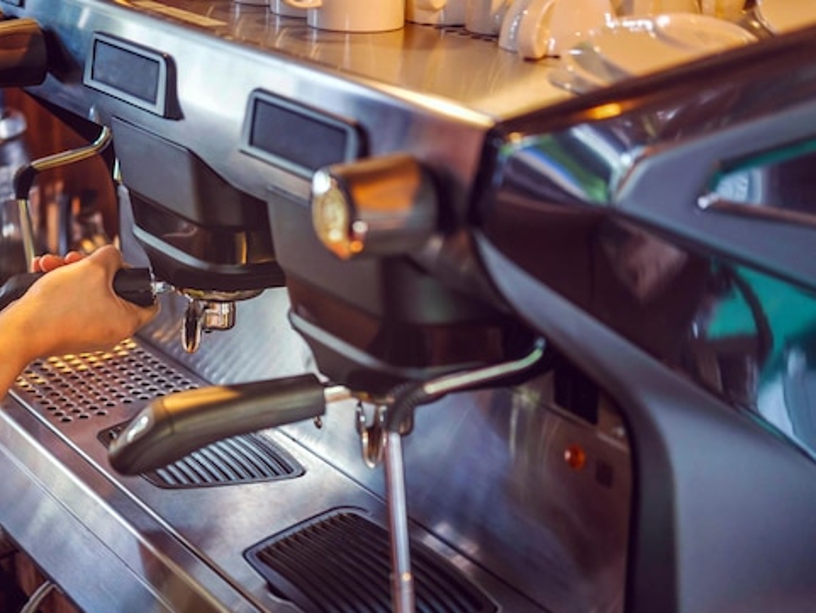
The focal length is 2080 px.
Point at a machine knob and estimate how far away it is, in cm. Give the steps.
Location: (374, 206)
Edge pixels: (311, 213), (436, 201)
Size in pixels = √((436 − 311)² + (213 − 201)²) = 126 px
Physical size ≈ 6.7 cm
Depth = focal length × physical size ÷ size in pixels = 2080 × 6.7 ÷ 126 = 110.6 cm
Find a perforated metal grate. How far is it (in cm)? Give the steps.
Location: (97, 382)
Edge pixels: (14, 391), (195, 381)
Size in pixels = √((195 − 14)² + (391 − 381)²) = 181 px
Physical size ≈ 14.7 cm
Depth = focal length × physical size ÷ size in pixels = 2080 × 14.7 ÷ 181 = 168.9 cm
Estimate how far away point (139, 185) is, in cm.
138.2
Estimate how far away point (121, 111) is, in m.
1.368
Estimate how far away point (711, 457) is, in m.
1.204
